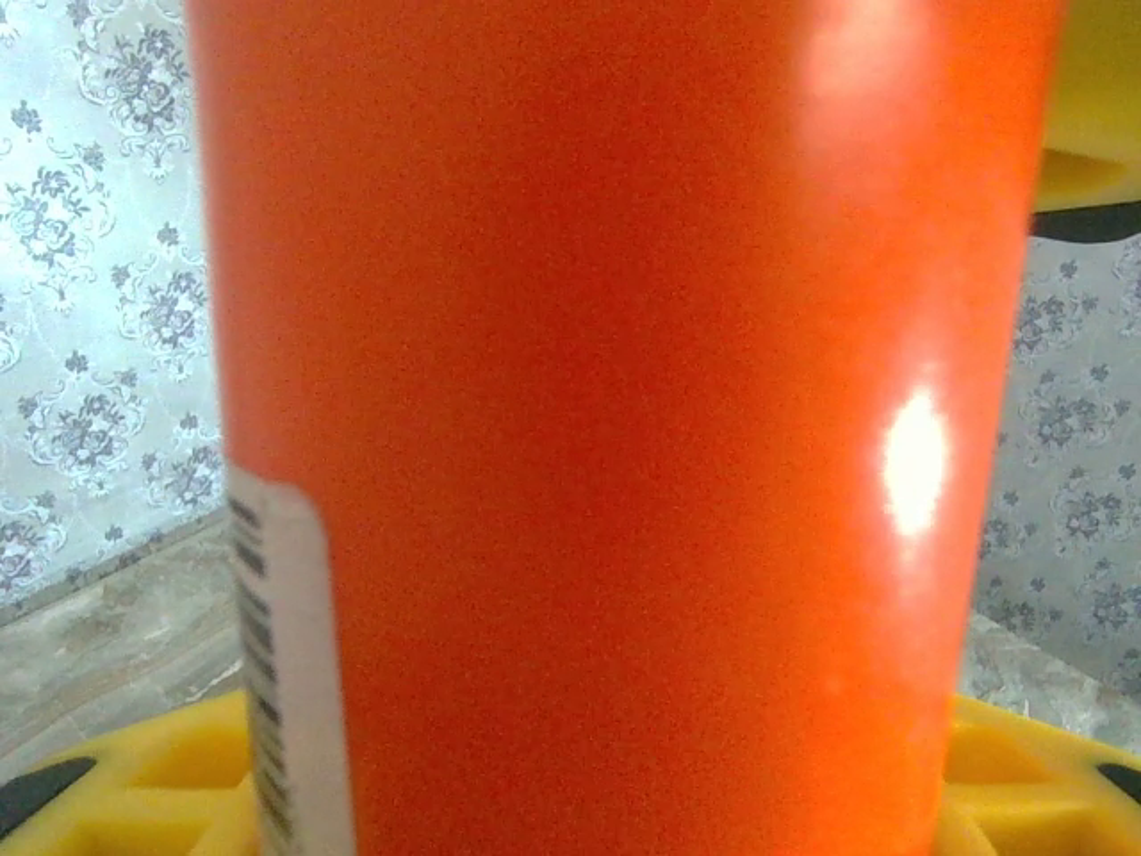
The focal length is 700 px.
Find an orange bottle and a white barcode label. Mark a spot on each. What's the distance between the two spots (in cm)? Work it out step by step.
Orange bottle: at (615, 298), depth ≈ 4.2 cm
White barcode label: at (298, 753), depth ≈ 5.2 cm
Difference in the image plane ≈ 3.9 cm
Depth difference = 5.2 - 4.2 = 1.0 cm
Straight-line distance = √(difference in the image plane² + depth difference²) = √(3.9² + 1.0²) = 4.0 cm
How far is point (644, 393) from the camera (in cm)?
4.3
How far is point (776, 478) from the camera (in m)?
0.044
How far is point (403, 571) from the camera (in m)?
0.047
